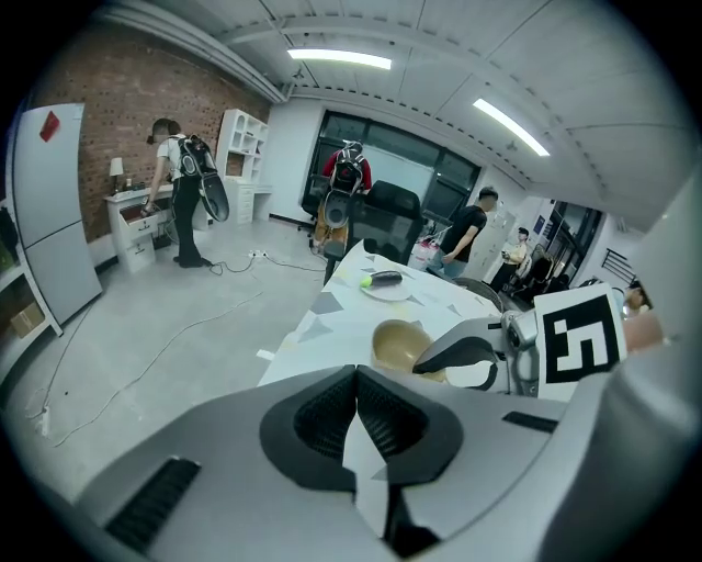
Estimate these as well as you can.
**Question:** Depth to the spot at (495, 212), please. A rough figure will do.
**Answer:** roughly 8 feet

**Question:** Quick check: how far is the spot at (303, 144) from the spot at (343, 306)? A rough figure will do.
**Answer:** roughly 12 feet

**Question:** What's the distance to the spot at (382, 137) from the camera position? A rough figure will do.
**Answer:** roughly 9 feet

**Question:** please estimate depth for the spot at (280, 228)
A rough figure will do.
**Answer:** roughly 9 feet

**Question:** Please compare the spot at (343, 306) and the spot at (303, 144) and say which is nearer to the camera.
**Answer:** the spot at (343, 306)

**Question:** is the spot at (486, 177) further away than 3.5 feet from cam
Answer yes or no.
**Answer:** yes

